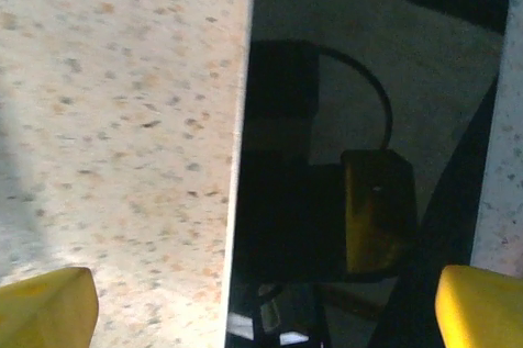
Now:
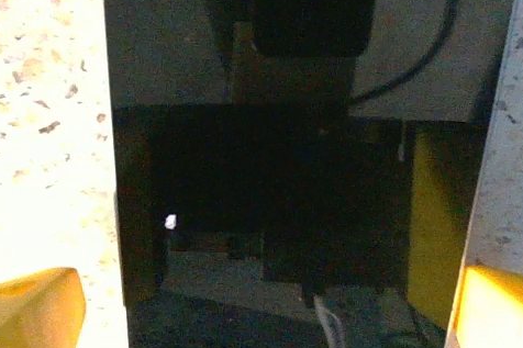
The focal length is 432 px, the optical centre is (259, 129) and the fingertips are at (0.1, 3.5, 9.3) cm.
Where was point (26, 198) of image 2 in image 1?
[119, 174]
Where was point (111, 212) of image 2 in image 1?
[181, 193]
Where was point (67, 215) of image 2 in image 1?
[146, 192]
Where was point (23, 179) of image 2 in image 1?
[120, 160]
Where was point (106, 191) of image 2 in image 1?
[180, 176]
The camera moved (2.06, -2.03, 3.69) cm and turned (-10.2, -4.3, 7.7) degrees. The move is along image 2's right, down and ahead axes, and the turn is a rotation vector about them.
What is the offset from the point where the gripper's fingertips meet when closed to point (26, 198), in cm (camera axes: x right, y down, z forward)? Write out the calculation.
In image 1: (119, 174)
Lens distortion: small
Corrected for the turn = (119, 174) rotated by (10.2, 4.3, -7.7) degrees = (157, 113)
Parallax in x = 157 - 26 = 131 px
Pixels from centre = 157 - 259 = -102 px
Depth = (focal length * move right - pixels from centre * move ahead) / parallax = (432 * 2.06 - (-102) * 3.69) / 131 = (889.92 - (-376.38)) / 131 = 1266.3 / 131 = 9.7 cm
Right of the camera = (x - centre x) * depth / focal length = (26 - 259) * 9.7 / 432 = -5.2 cm
Down from the camera = (y - centre y) * depth / focal length = (198 - 129) * 9.7 / 432 = 1.5 cm
Offset = (right, down, depth) - fingertips = (-5.2, 1.5, 9.7) - (0.1, 3.5, 9.3) = (-5.3, -2.0, 0.4) cm
Between the fingers? no
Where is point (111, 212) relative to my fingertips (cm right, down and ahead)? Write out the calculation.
In image 1: (181, 193)
Lens distortion: small
Corrected for the turn = (181, 193) rotated by (10.2, 4.3, -7.7) degrees = (219, 123)
Parallax in x = 219 - 111 = 108 px
Pixels from centre = 219 - 259 = -40 px
Depth = (focal length * move right - pixels from centre * move ahead) / parallax = (432 * 2.06 - (-40) * 3.69) / 108 = (889.92 - (-147.6)) / 108 = 1037.52 / 108 = 9.6 cm
Right of the camera = (x - centre x) * depth / focal length = (111 - 259) * 9.6 / 432 = -3.3 cm
Down from the camera = (y - centre y) * depth / focal length = (212 - 129) * 9.6 / 432 = 1.8 cm
Offset = (right, down, depth) - fingertips = (-3.3, 1.8, 9.6) - (0.1, 3.5, 9.3) = (-3.4, -1.7, 0.3) cm
Between the fingers? maybe
